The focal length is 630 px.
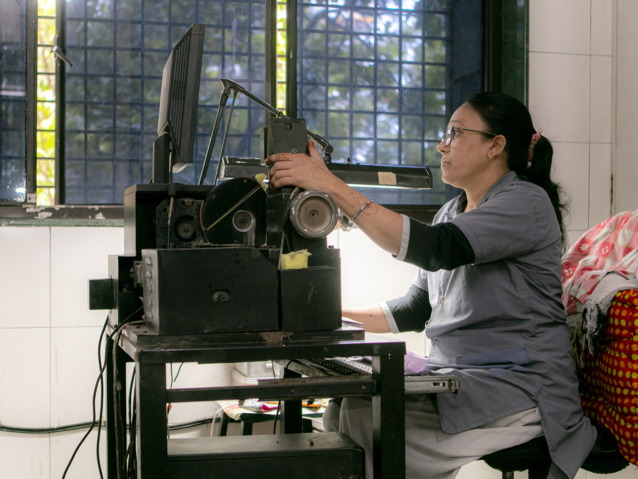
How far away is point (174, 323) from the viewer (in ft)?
3.31

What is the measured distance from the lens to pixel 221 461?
1.05 metres

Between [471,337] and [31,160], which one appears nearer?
[471,337]

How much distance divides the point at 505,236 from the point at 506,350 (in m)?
0.26

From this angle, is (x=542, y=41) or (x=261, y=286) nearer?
(x=261, y=286)

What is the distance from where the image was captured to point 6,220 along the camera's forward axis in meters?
2.09

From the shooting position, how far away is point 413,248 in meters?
1.35

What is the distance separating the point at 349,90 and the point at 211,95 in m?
0.59

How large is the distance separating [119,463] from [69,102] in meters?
1.50

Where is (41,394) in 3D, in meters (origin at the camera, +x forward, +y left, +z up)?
(2.11, 0.97, -0.54)

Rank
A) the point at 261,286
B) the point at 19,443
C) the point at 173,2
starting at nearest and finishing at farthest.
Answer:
1. the point at 261,286
2. the point at 19,443
3. the point at 173,2

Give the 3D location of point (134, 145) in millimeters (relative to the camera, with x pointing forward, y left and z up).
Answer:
(2457, 740, 379)

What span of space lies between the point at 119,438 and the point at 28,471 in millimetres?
997

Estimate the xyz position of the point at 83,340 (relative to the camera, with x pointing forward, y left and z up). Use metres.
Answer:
(2.17, 0.84, -0.36)

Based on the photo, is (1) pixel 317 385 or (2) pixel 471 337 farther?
(2) pixel 471 337

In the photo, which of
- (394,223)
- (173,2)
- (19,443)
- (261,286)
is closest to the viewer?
(261,286)

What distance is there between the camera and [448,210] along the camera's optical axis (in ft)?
5.98

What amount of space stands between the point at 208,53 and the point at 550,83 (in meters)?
1.41

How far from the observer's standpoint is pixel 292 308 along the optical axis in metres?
1.07

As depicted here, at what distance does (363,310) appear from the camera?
1.87m

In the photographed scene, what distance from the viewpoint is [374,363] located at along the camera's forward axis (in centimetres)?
112

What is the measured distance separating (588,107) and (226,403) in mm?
1872

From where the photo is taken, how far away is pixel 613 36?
269 cm
